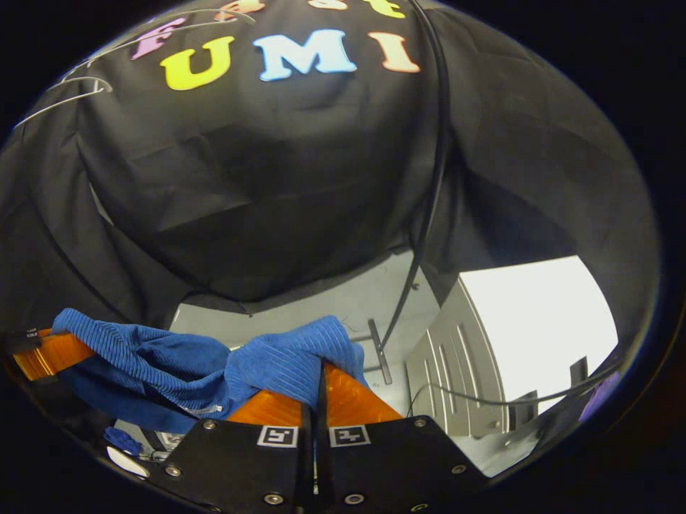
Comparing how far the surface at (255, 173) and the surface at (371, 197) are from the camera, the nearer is the surface at (255, 173).
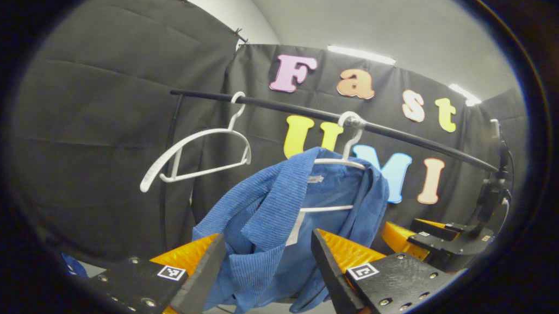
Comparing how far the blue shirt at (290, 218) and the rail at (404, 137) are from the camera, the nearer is the blue shirt.
